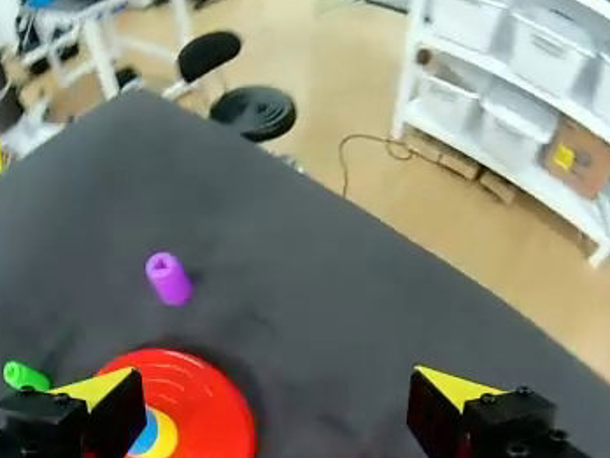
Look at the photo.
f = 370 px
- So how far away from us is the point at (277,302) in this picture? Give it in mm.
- It's roughly 371 millimetres from the lens.
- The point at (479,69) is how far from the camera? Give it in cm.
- Depth: 128.3 centimetres.
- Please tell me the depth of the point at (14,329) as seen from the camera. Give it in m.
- Roughly 0.332 metres.
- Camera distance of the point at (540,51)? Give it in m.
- The point at (540,51) sits about 0.907 metres away.
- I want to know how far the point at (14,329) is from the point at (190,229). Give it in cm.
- It's about 25.9 centimetres.
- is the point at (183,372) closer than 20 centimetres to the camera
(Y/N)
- N
